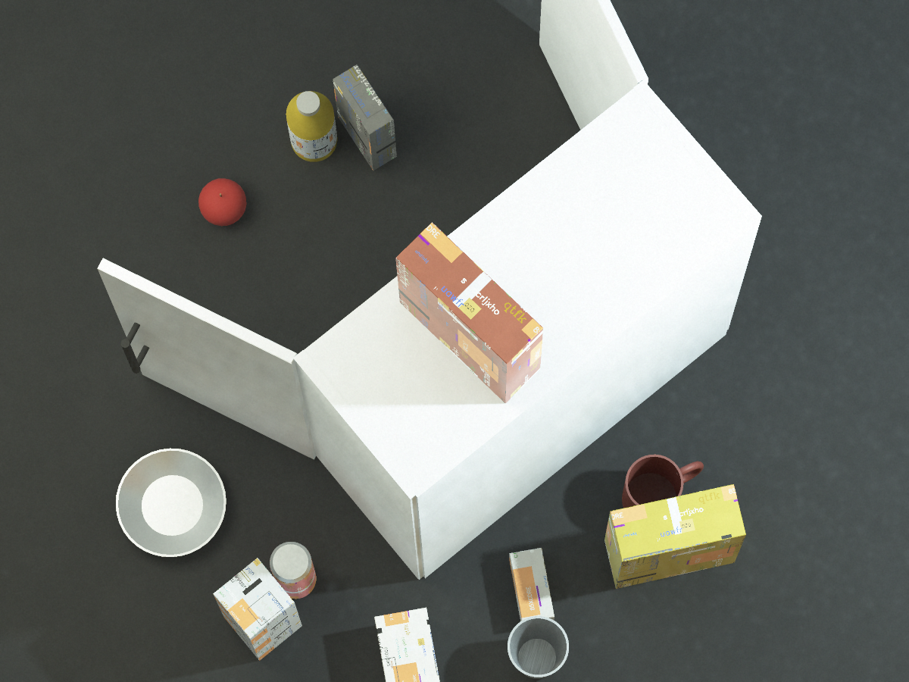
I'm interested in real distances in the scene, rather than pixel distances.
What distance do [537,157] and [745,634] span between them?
2.277 ft

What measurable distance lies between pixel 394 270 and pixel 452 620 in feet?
1.558

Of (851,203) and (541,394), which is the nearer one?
(541,394)

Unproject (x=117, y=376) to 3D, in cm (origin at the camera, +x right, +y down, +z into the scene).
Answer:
(-44.4, 4.6, 462.9)

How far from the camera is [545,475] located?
4.556m

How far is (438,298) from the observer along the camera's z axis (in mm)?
3858

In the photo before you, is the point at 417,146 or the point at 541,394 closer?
the point at 541,394

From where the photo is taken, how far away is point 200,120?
4.708m

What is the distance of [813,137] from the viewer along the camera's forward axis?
469.7 centimetres

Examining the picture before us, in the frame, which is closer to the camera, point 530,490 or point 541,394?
point 541,394

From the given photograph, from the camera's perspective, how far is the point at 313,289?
4.654m

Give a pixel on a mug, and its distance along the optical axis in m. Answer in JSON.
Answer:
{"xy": [656, 480], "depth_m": 4.588}

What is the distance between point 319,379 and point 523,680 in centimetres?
67.2

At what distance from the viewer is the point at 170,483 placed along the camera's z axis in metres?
4.591

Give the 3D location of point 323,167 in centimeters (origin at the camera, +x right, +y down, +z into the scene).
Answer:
(-17.5, -23.2, 469.2)

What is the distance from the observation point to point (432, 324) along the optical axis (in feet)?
13.151

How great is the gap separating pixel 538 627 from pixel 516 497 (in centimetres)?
17.3

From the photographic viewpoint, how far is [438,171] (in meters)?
4.690
